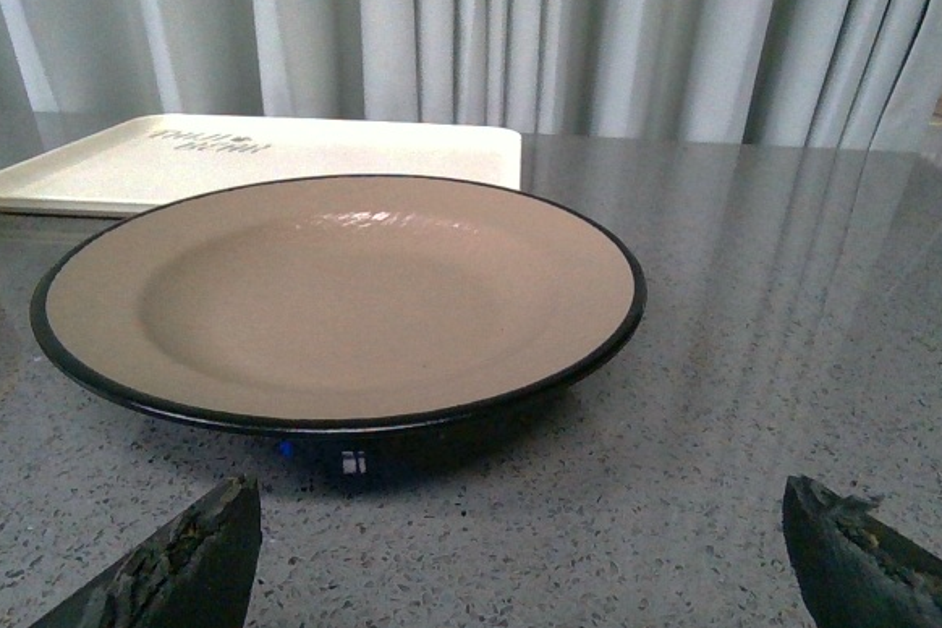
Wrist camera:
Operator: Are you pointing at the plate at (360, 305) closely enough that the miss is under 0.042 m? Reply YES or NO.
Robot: NO.
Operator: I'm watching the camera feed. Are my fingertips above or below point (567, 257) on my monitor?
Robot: Below.
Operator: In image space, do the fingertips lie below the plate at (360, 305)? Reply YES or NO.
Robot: YES.
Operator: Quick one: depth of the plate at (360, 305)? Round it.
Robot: Approximately 0.28 m.
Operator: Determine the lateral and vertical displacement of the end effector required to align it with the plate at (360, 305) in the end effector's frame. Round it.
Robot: 0.05 m to the left; 0.05 m down.
